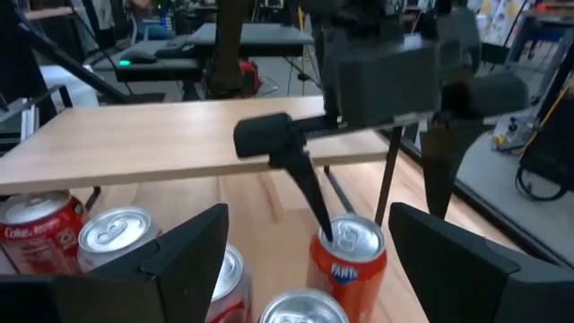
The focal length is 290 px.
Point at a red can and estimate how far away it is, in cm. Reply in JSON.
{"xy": [42, 216], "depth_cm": 25.2}
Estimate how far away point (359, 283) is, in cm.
22.7
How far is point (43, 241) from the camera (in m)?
0.254
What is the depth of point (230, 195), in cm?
48.2
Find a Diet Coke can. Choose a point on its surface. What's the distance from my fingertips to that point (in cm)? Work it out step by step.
Where the fingertips would meet: at (312, 211), depth ≈ 10.9 cm
Diet Coke can: at (308, 305), depth ≈ 18.7 cm
Ahead = object depth - fingertip depth = 18.7 - 10.9 = 7.8 cm
Right of the fingertips ≈ 0.5 cm
Down from the fingertips ≈ 7.4 cm
Total distance = sqrt(ahead^2 + right^2 + down^2) = sqrt(7.8^2 + 0.5^2 + 7.4^2) = 10.8 cm
